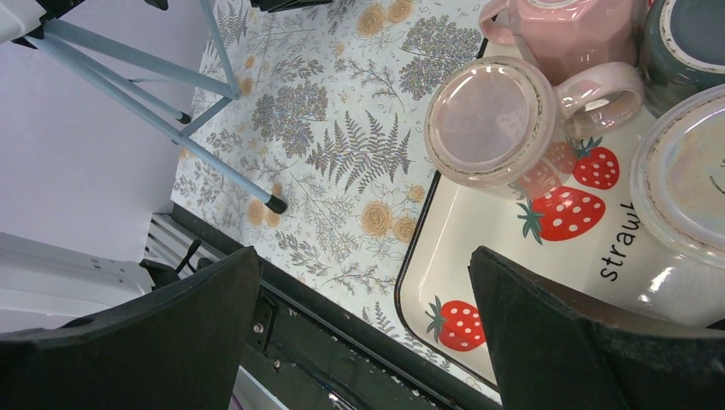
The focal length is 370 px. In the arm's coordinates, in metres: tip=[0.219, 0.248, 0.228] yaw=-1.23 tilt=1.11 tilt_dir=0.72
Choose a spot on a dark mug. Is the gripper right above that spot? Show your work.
Dark mug: pixel (683, 42)
Spot straight below the gripper: (516, 251)
Error right in the picture ≈ 0.115 m
Error up in the picture ≈ 0.112 m
Picture right, in the arm's axes = (cos(yaw), sin(yaw)) = (cos(-1.23), sin(-1.23)) = (0.334, -0.942)
Picture up, in the arm's axes = (-sin(yaw), cos(yaw)) = (0.942, 0.334)
Move = error right × picture right + error up × picture up = 0.115 × (0.334, -0.942) + 0.112 × (0.942, 0.334) = (0.144, -0.071) m
New position = tip + move = (0.219, 0.248) + (0.144, -0.071) = (0.363, 0.177) m
Distance to move = √(0.144² + (-0.071)²) = 0.161 m
Lined up (within 0.02 m)? 0.161 ≥ 0.02, so no
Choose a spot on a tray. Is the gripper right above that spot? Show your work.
Tray: pixel (610, 262)
Spot straight below the gripper: (516, 251)
Error right in the picture ≈ 0.070 m
Error up in the picture ≈ -0.009 m
Picture right, in the arm's axes = (cos(yaw), sin(yaw)) = (cos(-1.23), sin(-1.23)) = (0.334, -0.942)
Picture up, in the arm's axes = (-sin(yaw), cos(yaw)) = (0.942, 0.334)
Move = error right × picture right + error up × picture up = 0.070 × (0.334, -0.942) + (-0.009) × (0.942, 0.334) = (0.015, -0.069) m
New position = tip + move = (0.219, 0.248) + (0.015, -0.069) = (0.234, 0.179) m
Distance to move = √(0.015² + (-0.069)²) = 0.071 m
Lined up (within 0.02 m)? 0.071 ≥ 0.02, so no
